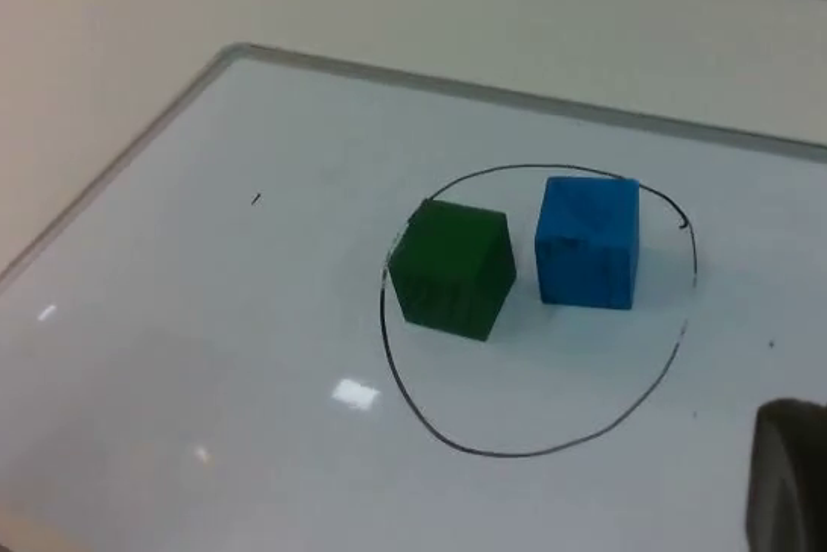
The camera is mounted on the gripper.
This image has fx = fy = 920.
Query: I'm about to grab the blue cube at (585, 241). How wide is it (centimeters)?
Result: 5.1 cm
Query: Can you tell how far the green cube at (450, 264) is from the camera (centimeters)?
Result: Somewhere near 46.8 cm.
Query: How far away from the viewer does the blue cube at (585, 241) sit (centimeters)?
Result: Estimated at 45.7 cm.
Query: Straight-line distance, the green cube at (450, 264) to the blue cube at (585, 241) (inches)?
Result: I get 2.7 in.
